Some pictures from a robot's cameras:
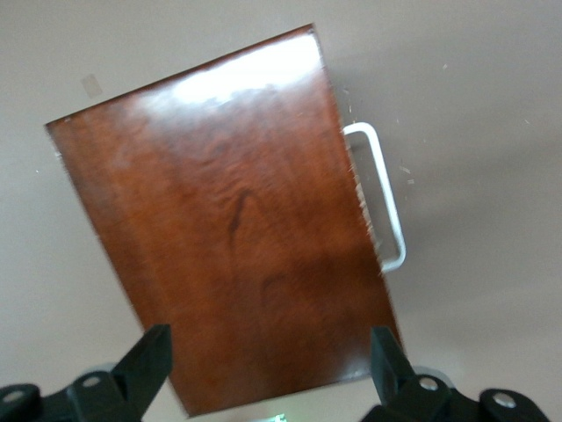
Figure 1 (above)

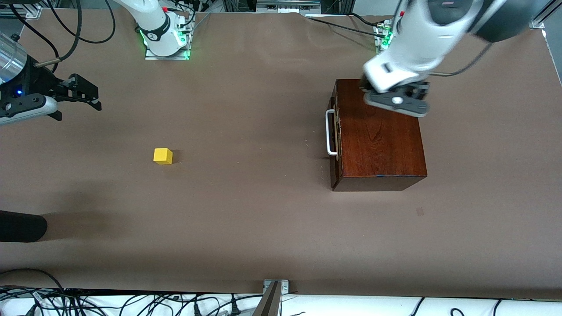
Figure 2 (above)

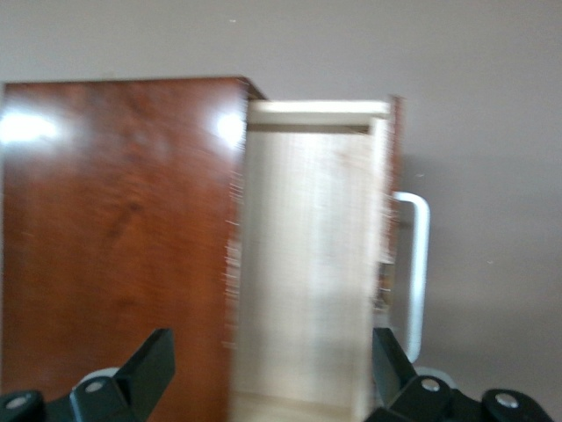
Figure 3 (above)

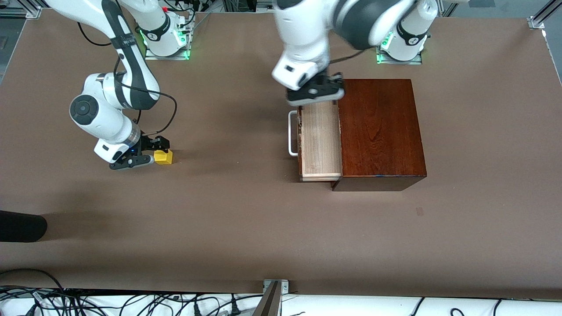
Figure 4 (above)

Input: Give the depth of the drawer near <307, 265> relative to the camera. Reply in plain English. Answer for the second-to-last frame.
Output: From the lens, the drawer near <307, 265> is about 33.8 centimetres away.
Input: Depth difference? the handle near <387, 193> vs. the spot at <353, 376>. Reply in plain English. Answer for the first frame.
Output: The additional distance from the camera to the handle near <387, 193>, beyond the spot at <353, 376>, is 15.5 centimetres.
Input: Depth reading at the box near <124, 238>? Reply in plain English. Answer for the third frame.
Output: From where the picture was taken, the box near <124, 238> is about 31.4 centimetres away.
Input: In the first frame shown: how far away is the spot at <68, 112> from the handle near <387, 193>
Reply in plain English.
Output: The real-world distance between the handle near <387, 193> and the spot at <68, 112> is approximately 49.8 centimetres.
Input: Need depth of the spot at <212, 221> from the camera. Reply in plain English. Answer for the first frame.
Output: The range from the camera to the spot at <212, 221> is 32.2 centimetres.
